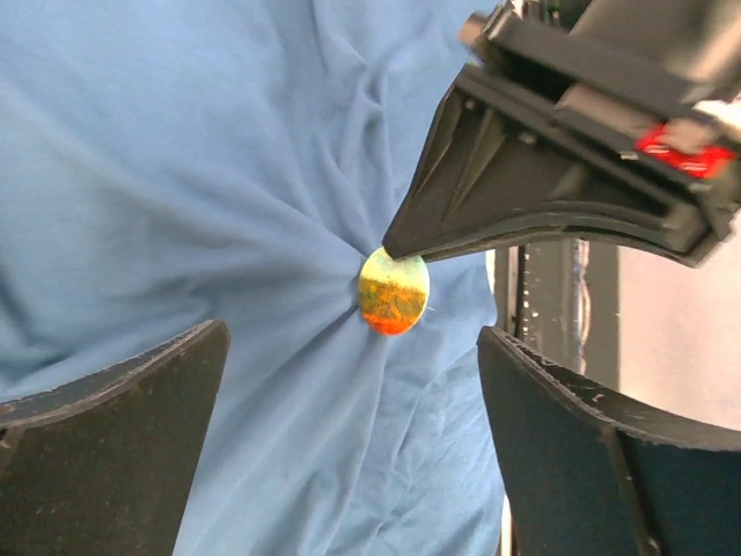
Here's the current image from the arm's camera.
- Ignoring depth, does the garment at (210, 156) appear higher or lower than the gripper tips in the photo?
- The garment at (210, 156) is higher in the photo.
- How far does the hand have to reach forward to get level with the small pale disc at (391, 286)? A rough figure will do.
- Around 0.05 meters forward.
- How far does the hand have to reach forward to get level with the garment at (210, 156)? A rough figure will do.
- Around 0.16 meters forward.
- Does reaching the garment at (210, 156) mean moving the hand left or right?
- Left for the garment at (210, 156).
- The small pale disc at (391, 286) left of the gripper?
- no
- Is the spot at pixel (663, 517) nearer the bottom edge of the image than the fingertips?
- Yes.
